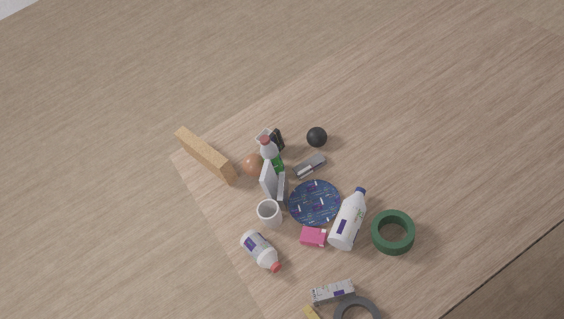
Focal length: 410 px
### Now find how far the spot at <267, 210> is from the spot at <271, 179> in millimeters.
93

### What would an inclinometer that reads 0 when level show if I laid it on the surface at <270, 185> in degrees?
90

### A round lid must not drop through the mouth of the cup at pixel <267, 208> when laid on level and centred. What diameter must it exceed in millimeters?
55

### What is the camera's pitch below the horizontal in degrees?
53

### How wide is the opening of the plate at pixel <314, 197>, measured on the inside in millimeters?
152

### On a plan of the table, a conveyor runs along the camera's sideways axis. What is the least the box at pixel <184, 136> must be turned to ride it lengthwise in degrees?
44

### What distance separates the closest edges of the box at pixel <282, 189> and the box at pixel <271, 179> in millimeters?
13

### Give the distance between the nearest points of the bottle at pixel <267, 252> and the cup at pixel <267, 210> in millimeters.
28

